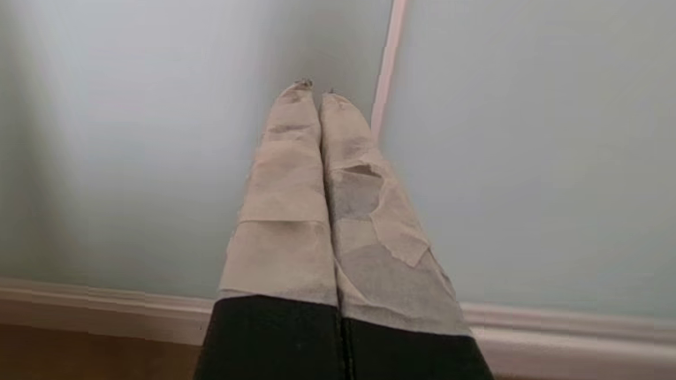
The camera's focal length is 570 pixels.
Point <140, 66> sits 57.3 centimeters from the camera.
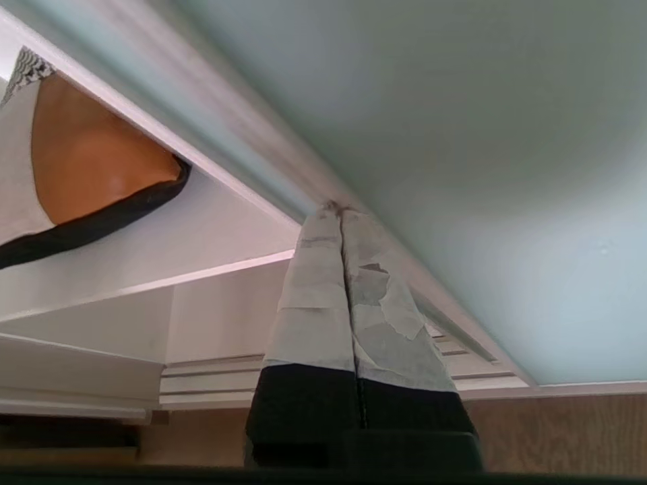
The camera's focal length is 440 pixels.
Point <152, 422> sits 105.7 centimeters from the camera.
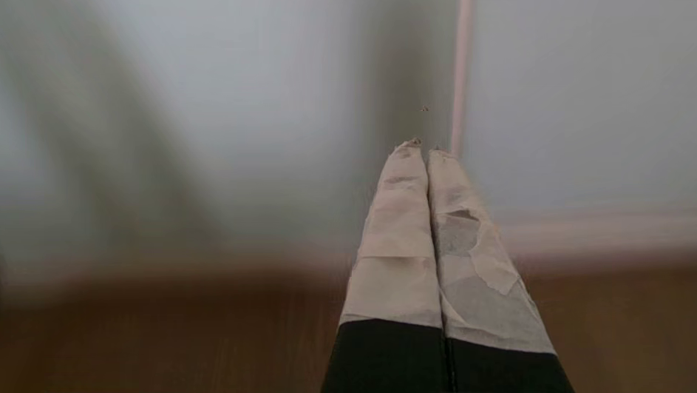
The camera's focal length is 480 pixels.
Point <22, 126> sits 63.0 centimeters from the camera.
